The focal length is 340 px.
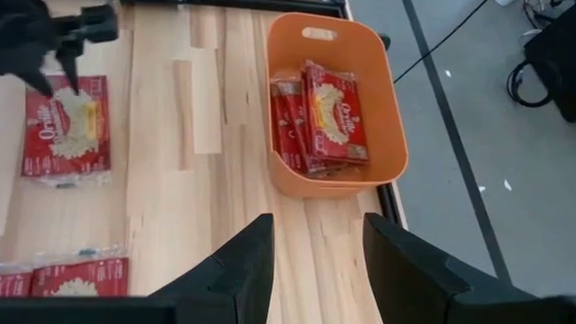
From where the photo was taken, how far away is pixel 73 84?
41.6cm

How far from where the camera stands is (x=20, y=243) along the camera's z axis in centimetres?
41.2

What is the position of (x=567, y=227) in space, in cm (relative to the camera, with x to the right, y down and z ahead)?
(150.8, 35.4, 177.2)

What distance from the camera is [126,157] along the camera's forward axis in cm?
48.7

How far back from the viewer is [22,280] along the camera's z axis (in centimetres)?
38.8

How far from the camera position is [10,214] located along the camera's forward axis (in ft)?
1.383

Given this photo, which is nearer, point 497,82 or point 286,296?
point 286,296

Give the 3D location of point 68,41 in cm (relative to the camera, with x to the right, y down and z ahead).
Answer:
(-24.4, -13.4, 37.2)

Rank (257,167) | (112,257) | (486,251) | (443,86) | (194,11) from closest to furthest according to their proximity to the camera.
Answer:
(112,257) < (257,167) < (194,11) < (486,251) < (443,86)

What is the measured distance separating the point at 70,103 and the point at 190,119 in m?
0.169

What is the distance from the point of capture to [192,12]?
24.46 inches

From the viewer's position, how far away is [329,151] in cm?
50.3

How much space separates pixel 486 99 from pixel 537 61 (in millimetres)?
532

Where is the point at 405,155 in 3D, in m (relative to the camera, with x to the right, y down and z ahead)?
(0.160, -0.009, 0.457)

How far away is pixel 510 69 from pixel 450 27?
0.483 metres

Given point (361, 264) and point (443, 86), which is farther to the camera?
point (443, 86)

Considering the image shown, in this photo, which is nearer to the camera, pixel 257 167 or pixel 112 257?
pixel 112 257

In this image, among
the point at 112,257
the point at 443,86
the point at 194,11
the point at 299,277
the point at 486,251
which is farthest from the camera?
the point at 443,86

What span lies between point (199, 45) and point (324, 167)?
313 mm

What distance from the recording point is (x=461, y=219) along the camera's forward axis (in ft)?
5.345

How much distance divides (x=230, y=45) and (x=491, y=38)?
2335 millimetres

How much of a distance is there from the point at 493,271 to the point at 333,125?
1489mm

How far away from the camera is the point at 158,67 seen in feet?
1.833
